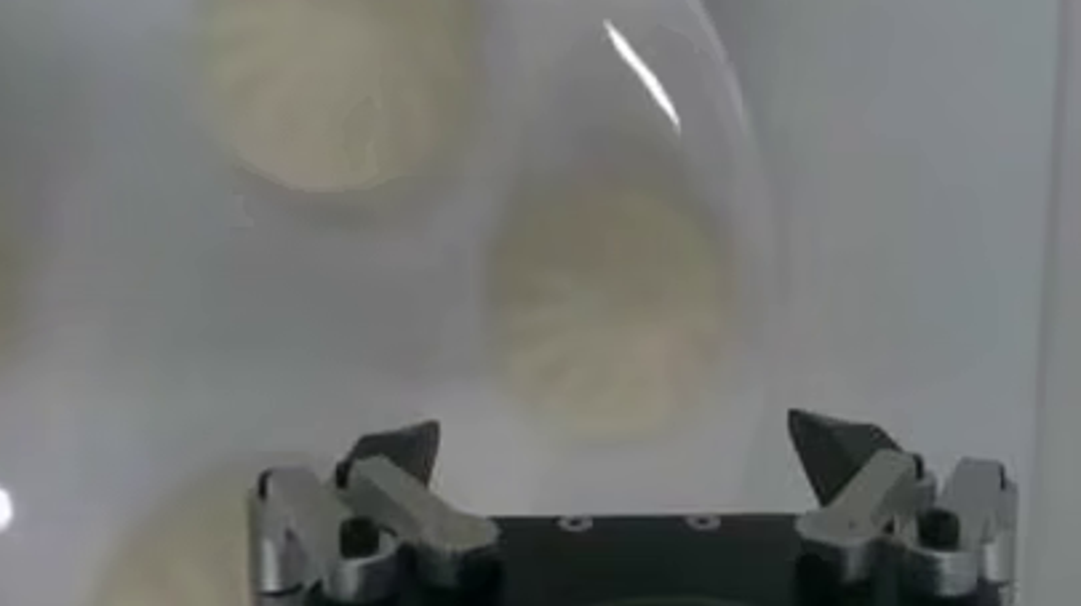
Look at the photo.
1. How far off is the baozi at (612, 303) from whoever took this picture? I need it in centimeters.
I'd estimate 29.1 centimeters.
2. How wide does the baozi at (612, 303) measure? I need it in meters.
Just about 0.083 meters.
